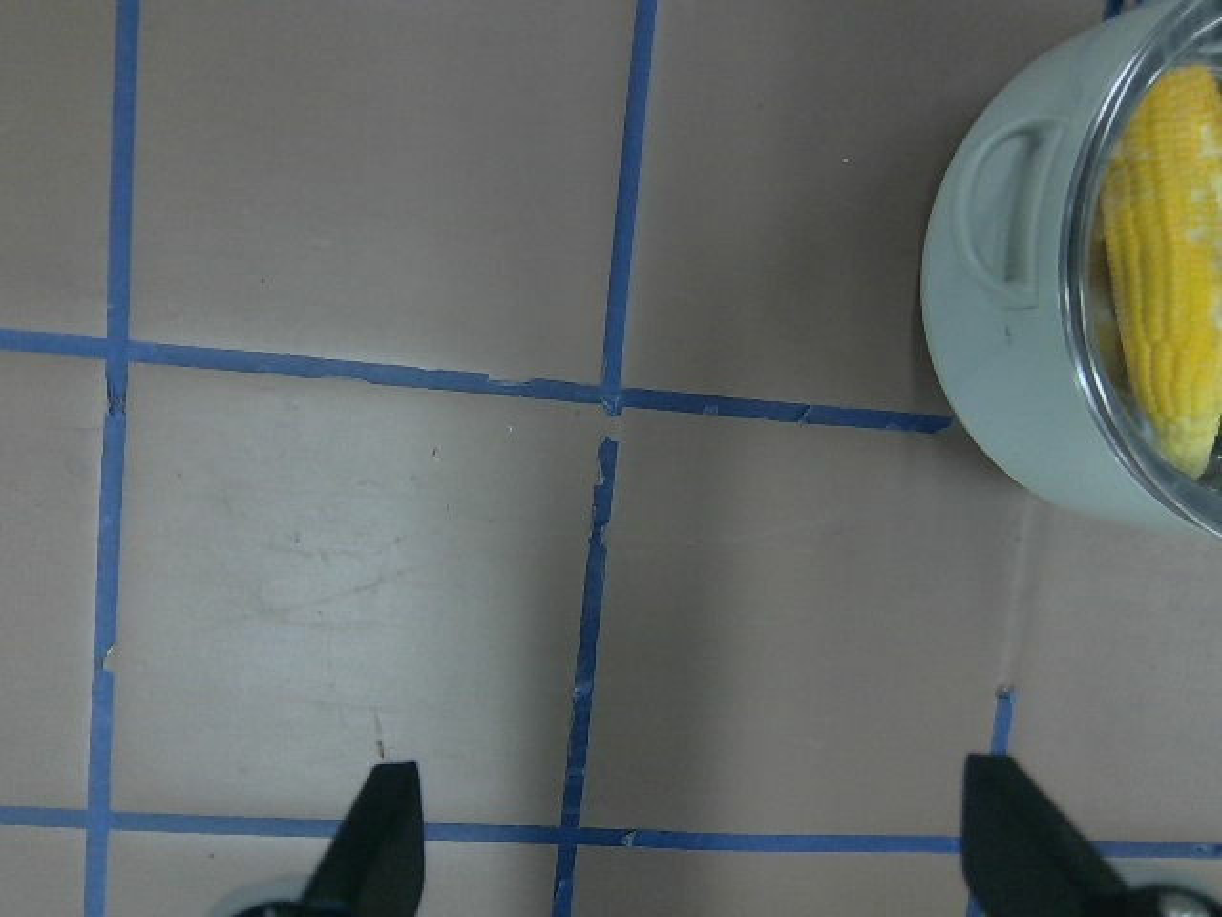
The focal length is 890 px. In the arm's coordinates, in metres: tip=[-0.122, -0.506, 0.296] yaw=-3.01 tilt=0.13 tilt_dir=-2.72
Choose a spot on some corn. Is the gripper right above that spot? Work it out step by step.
Corn: pixel (1159, 201)
Going straight down, the gripper lands at: (571, 531)
Error right in the image ≈ 0.251 m
Error up in the image ≈ 0.147 m
Image right, in the arm's axes = (cos(yaw), sin(yaw)) = (cos(-3.01), sin(-3.01)) = (-0.991, -0.131)
Image up, in the arm's axes = (-sin(yaw), cos(yaw)) = (0.131, -0.991)
Move = error right × image right + error up × image up = 0.251 × (-0.991, -0.131) + 0.147 × (0.131, -0.991) = (-0.229, -0.179) m
Target = tip + move = (-0.122, -0.506) + (-0.229, -0.179) = (-0.351, -0.685) m
Length of the move = √((-0.229)² + (-0.179)²) = 0.291 m
Lined up (within 0.02 m)? 0.291 ≥ 0.02, so no
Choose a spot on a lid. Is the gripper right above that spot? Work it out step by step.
Lid: pixel (1186, 39)
Going straight down, the gripper lands at: (571, 531)
Error right in the image ≈ 0.229 m
Error up in the image ≈ 0.199 m
Image right, in the arm's axes = (cos(yaw), sin(yaw)) = (cos(-3.01), sin(-3.01)) = (-0.991, -0.131)
Image up, in the arm's axes = (-sin(yaw), cos(yaw)) = (0.131, -0.991)
Move = error right × image right + error up × image up = 0.229 × (-0.991, -0.131) + 0.199 × (0.131, -0.991) = (-0.201, -0.227) m
Target = tip + move = (-0.122, -0.506) + (-0.201, -0.227) = (-0.323, -0.733) m
Length of the move = √((-0.201)² + (-0.227)²) = 0.303 m
Lined up (within 0.02 m)? 0.303 ≥ 0.02, so no
